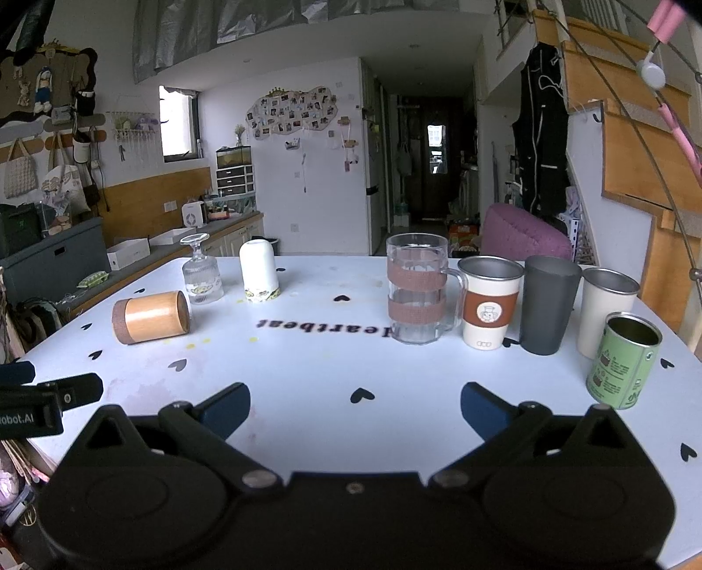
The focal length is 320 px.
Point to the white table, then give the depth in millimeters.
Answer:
(307, 373), 355 millimeters

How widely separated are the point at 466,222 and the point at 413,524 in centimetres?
306.3

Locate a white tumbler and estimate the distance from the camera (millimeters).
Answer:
[607, 311], 286 millimeters

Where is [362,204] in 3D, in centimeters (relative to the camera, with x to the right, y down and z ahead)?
(3.7, -87.3, 281.1)

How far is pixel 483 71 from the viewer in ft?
5.858

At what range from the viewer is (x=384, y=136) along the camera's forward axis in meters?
3.317

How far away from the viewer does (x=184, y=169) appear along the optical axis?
258.7 cm

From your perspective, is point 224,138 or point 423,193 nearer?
point 224,138

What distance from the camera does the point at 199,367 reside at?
0.366 m

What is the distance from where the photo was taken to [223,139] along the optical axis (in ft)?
9.172

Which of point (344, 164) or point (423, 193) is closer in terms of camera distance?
point (344, 164)

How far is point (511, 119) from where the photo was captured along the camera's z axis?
1999 mm

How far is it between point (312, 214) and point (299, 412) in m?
2.827

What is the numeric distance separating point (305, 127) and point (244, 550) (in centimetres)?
307.8

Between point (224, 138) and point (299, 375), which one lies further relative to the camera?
point (224, 138)

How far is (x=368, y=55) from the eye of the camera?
2208 millimetres

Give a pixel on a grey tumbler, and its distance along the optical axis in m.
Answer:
(548, 305), 0.322 m

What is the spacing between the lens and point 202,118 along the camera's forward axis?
273.5 cm

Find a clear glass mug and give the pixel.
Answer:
(418,294)

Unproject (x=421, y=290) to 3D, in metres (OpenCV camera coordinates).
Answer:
(0.072, -0.014, 0.365)

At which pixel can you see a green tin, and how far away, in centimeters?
(622, 362), 23.0 centimeters

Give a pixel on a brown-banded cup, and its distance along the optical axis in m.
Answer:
(487, 303), 0.338 m

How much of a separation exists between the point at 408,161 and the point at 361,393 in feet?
13.985
